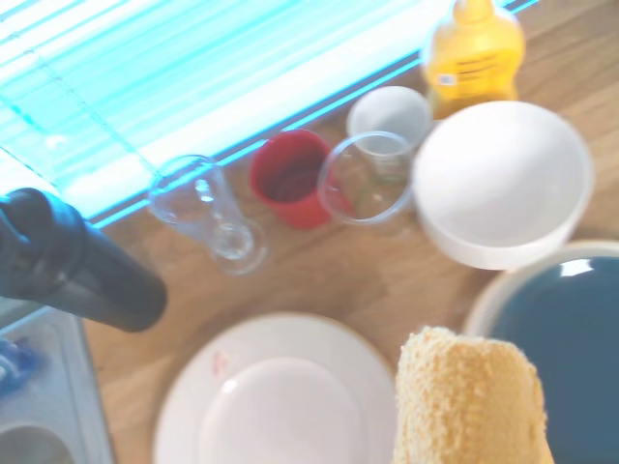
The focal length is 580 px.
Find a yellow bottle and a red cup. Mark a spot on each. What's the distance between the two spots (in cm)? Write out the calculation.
Yellow bottle: pixel (474, 47), depth ≈ 54.9 cm
Red cup: pixel (289, 179), depth ≈ 65.4 cm
Offset in the image plane ≈ 21.2 cm
Depth offset = 65.4 - 54.9 = 10.5 cm
Total distance = sqrt(offset in the image plane^2 + depth offset^2) = sqrt(21.2^2 + 10.5^2) = 23.7 cm
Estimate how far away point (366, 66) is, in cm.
75.2
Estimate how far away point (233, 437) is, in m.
0.583
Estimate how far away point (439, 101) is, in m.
0.627
